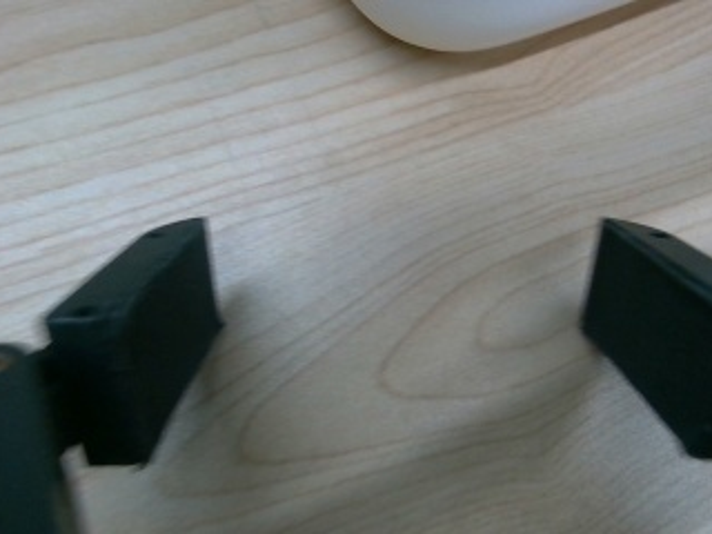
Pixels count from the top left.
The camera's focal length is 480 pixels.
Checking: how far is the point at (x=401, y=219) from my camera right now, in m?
about 0.12m
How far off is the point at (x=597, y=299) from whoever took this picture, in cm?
about 9cm
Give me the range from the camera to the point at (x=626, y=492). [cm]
about 9cm
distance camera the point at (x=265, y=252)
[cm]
about 11cm
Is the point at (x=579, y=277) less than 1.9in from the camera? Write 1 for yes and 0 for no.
0
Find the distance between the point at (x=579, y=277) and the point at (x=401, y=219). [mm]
about 43mm
